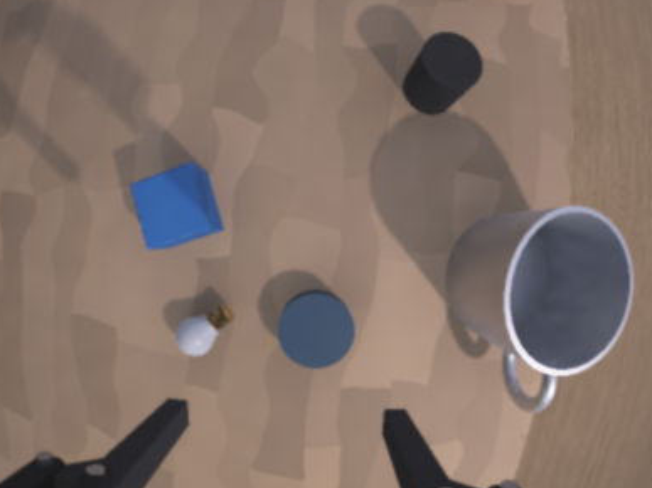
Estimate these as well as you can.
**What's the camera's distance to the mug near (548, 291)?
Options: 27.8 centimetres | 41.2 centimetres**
27.8 centimetres

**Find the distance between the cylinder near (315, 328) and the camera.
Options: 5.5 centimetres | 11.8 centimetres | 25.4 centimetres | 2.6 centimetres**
25.4 centimetres

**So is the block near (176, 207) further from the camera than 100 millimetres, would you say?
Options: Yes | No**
Yes

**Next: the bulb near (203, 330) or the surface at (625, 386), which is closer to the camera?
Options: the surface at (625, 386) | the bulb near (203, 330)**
the bulb near (203, 330)

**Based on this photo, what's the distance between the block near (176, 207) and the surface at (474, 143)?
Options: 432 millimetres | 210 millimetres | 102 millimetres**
210 millimetres

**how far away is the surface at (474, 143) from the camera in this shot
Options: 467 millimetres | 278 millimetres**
278 millimetres

